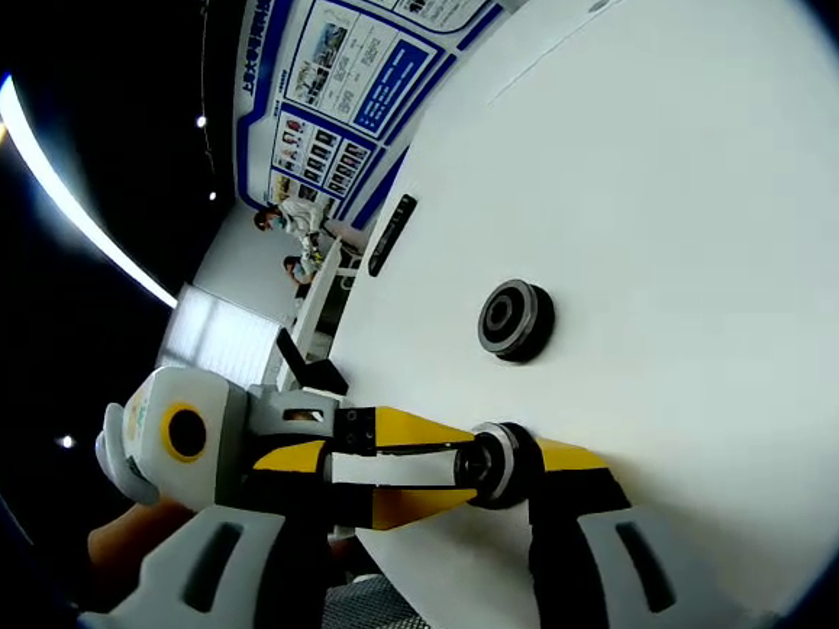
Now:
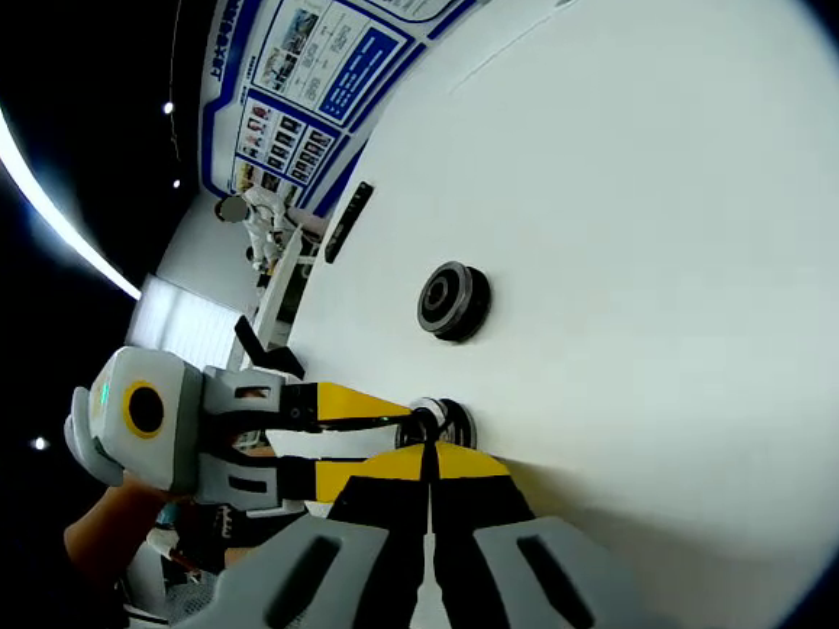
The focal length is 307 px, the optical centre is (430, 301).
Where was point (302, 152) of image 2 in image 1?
[338, 165]
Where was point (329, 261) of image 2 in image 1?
[373, 275]
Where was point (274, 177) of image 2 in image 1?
[311, 190]
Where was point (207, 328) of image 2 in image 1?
[245, 339]
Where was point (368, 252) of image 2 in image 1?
[416, 267]
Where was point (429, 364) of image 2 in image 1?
[491, 386]
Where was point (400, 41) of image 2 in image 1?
[430, 52]
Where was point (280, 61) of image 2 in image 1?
[312, 75]
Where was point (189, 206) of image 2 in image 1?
[225, 217]
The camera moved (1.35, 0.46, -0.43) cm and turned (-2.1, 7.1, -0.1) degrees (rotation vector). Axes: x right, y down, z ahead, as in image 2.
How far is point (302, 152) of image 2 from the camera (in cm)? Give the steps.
Same point in image 1: (338, 165)
Lens distortion: too large to triangulate
Estimated depth: about 266.4 cm
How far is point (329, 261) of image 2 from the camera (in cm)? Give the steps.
Same point in image 1: (373, 275)
Lens distortion: small
Corrected for the turn = (373, 275) rotated by (2.1, -7.1, 0.1) degrees = (332, 262)
Shift in x = 332 - 329 = 3 px, too small to triangulate
Estimated depth: about 51.8 cm
